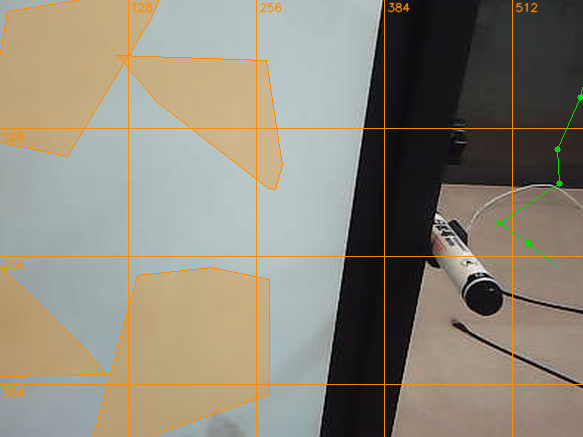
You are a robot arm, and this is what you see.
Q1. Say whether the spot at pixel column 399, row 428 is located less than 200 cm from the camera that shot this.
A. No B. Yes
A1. B. Yes

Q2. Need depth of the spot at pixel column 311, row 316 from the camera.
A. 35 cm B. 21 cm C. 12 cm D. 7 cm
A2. A. 35 cm

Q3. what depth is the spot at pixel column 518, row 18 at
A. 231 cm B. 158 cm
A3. A. 231 cm

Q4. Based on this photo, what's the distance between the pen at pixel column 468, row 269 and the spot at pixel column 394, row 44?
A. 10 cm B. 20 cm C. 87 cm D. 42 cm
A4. A. 10 cm

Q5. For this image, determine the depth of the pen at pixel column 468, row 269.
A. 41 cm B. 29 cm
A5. B. 29 cm

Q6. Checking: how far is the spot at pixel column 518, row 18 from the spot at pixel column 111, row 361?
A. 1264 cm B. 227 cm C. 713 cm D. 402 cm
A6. B. 227 cm

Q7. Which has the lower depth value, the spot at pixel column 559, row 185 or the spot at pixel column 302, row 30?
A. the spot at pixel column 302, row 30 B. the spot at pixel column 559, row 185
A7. A. the spot at pixel column 302, row 30

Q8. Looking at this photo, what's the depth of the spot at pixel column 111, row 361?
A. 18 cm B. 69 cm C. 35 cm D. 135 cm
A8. C. 35 cm

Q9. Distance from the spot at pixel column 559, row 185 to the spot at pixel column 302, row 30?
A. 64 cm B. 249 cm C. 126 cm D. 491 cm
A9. B. 249 cm

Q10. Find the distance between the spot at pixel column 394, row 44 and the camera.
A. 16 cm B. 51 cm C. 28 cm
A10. C. 28 cm

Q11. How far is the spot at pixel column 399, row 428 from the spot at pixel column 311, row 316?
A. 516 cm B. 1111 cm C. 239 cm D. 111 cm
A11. D. 111 cm

